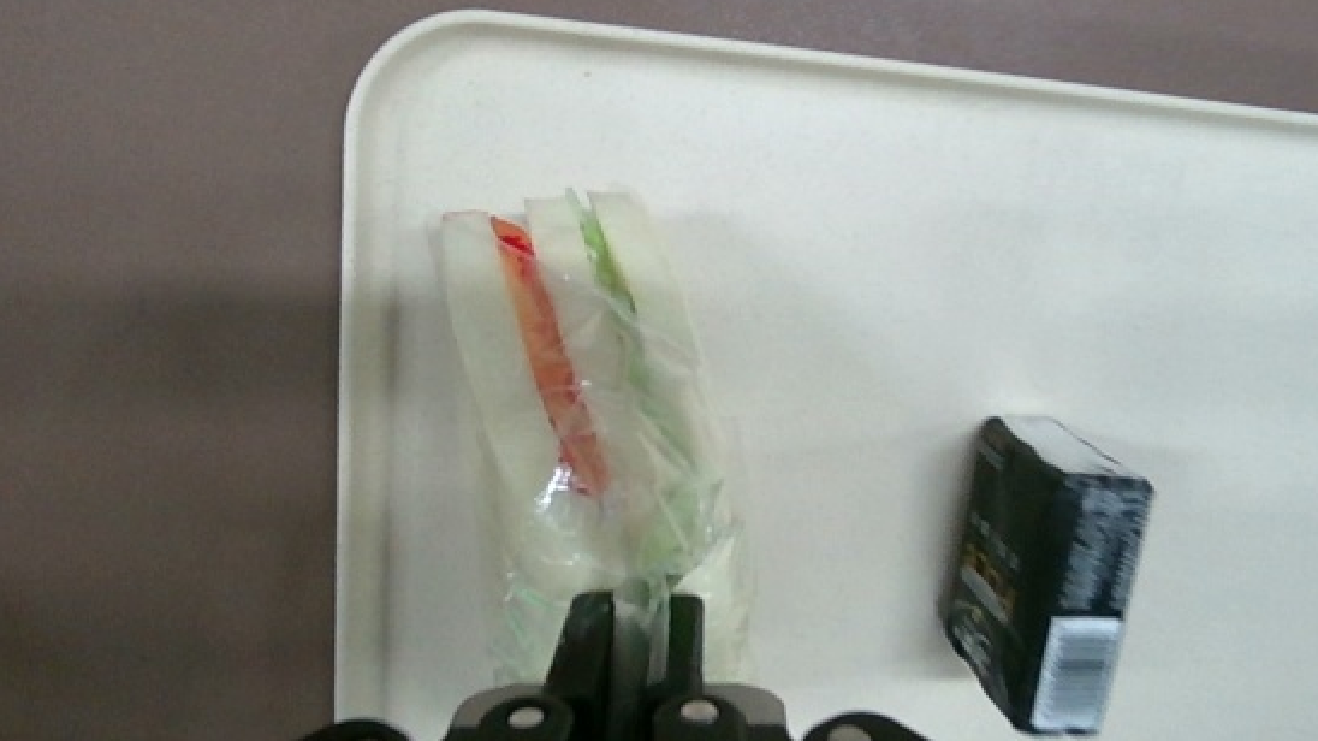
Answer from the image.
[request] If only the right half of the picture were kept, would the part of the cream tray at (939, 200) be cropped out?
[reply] No
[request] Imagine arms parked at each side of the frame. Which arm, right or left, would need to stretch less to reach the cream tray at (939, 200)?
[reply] Right
